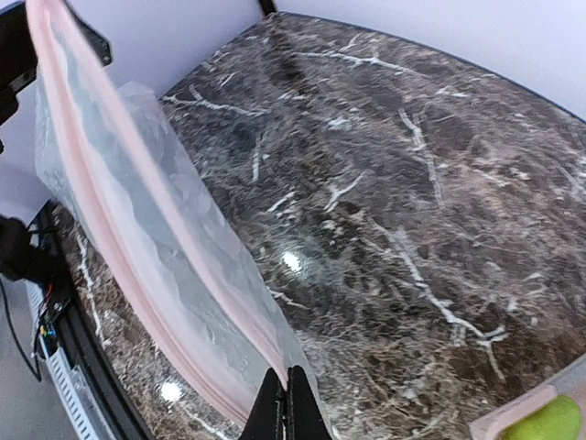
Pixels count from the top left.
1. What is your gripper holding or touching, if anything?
It is touching a translucent, bag-like item with pink edges.
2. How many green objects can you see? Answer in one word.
One
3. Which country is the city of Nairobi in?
Kenya
4. Figure out whether the spot at pixel (493, 340) or the spot at pixel (141, 345) is nearer the camera.
The nearer one is the spot at pixel (493, 340).
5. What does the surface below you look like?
Dark, glossy marble with pale veins
6. Give the depth of the spot at pixel (544, 93) relative to the camera.
Looks like 35.6 centimetres.
7. What distance separates the spot at pixel (322, 162) from the camera?
It's about 39.8 centimetres away.
8. What's the camera depth reading for the glossy table @ (439, 182)?
The glossy table @ (439, 182) sits about 33.8 centimetres away.
